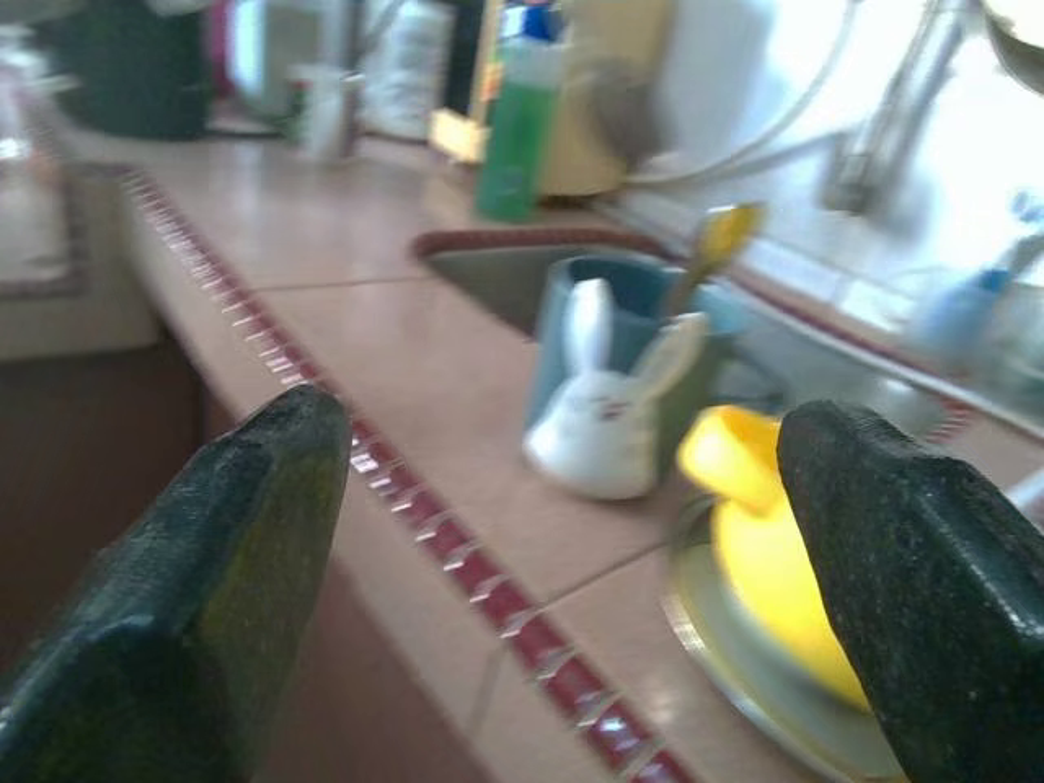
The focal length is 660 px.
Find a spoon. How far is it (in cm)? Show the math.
Location: (726, 229)
Endpoints: (668, 295), (750, 203)
Size in pixels = sqrt((750 - 668)**2 + (295 - 203)**2) = 123 px
True size ~ 5.2 cm
Depth = focal length * true size / size in pixels = 660 * 5.2 / 123 = 27.9 cm
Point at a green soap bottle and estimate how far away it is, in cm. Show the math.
Location: (509, 178)
Endpoints: (503, 218), (537, 39)
Size in pixels = sqrt((537 - 503)**2 + (218 - 39)**2) = 182 px
True size ~ 16.7 cm
Depth = focal length * true size / size in pixels = 660 * 16.7 / 182 = 60.6 cm
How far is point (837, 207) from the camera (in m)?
0.607
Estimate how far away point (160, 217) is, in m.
0.493
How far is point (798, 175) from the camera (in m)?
0.688
